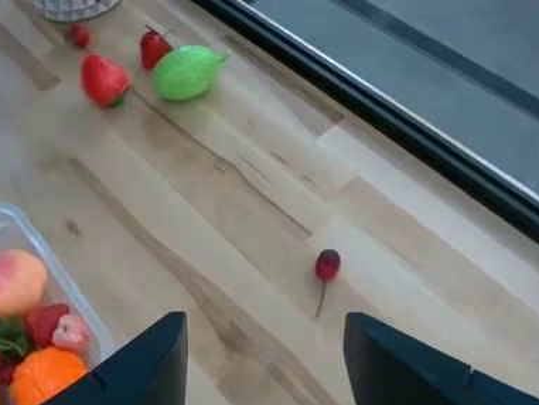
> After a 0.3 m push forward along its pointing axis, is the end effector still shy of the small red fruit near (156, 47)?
yes
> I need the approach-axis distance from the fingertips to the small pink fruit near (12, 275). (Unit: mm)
~219 mm
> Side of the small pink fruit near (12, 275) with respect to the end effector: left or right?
left
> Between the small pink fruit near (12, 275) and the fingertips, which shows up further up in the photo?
the small pink fruit near (12, 275)
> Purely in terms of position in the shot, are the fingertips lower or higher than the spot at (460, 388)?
higher
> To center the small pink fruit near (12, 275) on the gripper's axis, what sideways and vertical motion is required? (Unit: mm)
left: 177 mm, down: 80 mm
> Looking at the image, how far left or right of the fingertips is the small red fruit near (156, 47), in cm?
left: 9.3 cm
